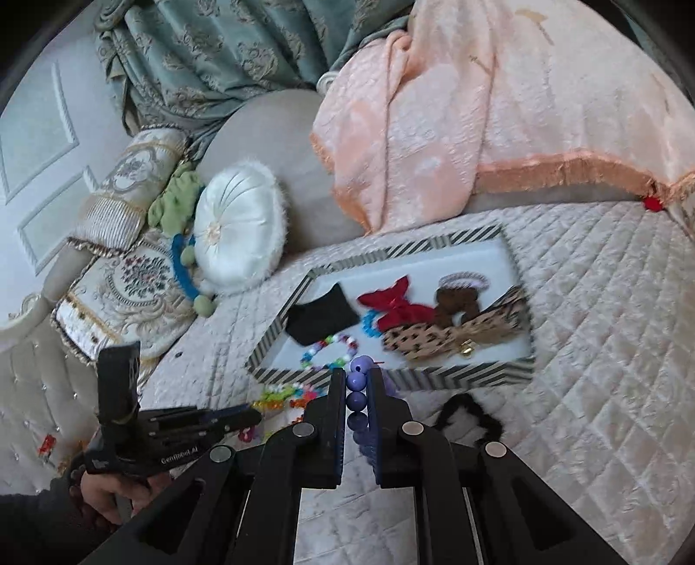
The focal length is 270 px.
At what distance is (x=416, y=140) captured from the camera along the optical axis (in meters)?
0.413

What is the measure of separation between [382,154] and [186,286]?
0.679m

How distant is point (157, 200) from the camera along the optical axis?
74.1 cm

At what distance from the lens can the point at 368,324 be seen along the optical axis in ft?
1.073

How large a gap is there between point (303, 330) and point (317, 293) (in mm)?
139

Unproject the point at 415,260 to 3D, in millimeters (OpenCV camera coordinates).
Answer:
(99, -73, 390)

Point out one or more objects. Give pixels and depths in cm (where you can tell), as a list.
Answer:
- striped shallow box [278, 347]: 38.0 cm
- black scrunchie [469, 417]: 18.5 cm
- purple bead bracelet [356, 391]

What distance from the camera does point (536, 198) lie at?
36.1 cm

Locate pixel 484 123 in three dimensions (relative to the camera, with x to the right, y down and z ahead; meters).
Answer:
(0.220, -0.303, 0.319)

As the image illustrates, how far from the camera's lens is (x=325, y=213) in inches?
25.54

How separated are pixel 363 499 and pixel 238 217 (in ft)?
2.117

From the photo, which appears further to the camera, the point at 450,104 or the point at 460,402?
the point at 450,104

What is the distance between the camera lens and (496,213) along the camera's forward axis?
40.7 cm

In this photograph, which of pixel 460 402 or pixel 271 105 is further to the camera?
pixel 271 105

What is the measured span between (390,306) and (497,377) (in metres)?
0.147

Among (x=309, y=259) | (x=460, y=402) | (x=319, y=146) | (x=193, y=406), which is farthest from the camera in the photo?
(x=309, y=259)

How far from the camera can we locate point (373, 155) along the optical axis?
465 mm

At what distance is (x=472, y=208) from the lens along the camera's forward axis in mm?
439
